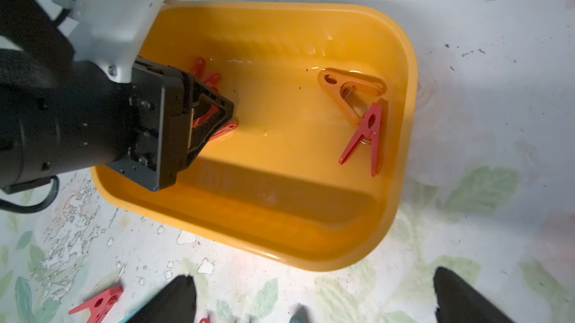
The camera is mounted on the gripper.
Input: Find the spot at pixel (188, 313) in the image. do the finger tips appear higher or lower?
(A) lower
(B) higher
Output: B
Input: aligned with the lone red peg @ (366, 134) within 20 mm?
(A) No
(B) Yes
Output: A
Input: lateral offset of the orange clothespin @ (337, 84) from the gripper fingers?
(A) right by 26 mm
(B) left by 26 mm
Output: A
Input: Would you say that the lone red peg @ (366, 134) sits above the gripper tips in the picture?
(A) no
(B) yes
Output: B
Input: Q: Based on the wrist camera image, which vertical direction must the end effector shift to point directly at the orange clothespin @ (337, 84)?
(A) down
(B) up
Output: B
